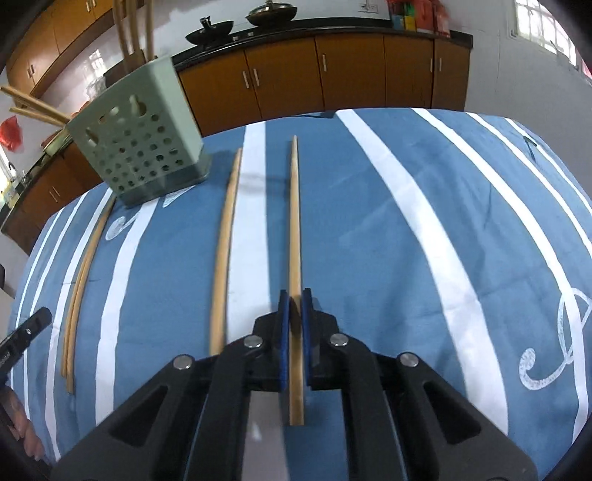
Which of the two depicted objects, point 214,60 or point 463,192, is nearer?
point 463,192

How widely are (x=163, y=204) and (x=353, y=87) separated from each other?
1.338 metres

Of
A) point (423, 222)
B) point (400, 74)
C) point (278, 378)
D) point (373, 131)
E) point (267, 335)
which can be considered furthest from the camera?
point (400, 74)

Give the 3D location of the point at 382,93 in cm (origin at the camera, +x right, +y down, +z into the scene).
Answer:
(54.9, -93.0, 112.6)

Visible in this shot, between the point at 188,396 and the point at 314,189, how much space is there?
0.172 metres

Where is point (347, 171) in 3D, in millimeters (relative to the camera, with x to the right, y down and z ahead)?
(48, -64, 198)

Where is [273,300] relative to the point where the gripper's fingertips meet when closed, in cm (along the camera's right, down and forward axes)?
(-1.4, -0.1, 0.5)

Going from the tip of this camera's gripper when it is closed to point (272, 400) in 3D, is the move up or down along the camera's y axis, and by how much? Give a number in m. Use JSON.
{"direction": "down", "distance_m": 0.048}

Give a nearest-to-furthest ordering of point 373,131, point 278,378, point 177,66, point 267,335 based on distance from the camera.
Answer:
1. point 278,378
2. point 267,335
3. point 373,131
4. point 177,66

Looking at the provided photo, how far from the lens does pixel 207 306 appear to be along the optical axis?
13.8cm

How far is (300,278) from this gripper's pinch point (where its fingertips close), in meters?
0.017

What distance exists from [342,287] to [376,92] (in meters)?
1.459

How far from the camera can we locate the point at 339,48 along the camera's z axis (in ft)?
2.925

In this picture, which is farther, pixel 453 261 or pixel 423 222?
pixel 423 222

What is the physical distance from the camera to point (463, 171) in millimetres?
180

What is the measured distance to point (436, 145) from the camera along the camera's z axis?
0.212 meters

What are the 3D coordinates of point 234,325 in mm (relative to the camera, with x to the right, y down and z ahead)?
(-36, 51, 127)

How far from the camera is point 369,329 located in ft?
0.373

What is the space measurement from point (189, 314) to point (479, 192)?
0.873 ft

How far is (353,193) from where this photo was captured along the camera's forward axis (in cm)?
17.9

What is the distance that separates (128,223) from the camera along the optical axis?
213mm

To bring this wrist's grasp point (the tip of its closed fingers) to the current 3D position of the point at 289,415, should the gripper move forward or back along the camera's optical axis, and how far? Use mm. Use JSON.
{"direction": "back", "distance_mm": 39}

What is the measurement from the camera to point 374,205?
167 millimetres

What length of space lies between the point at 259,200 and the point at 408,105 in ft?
5.119

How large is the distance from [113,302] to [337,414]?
196 millimetres

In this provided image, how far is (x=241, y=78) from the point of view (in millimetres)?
974
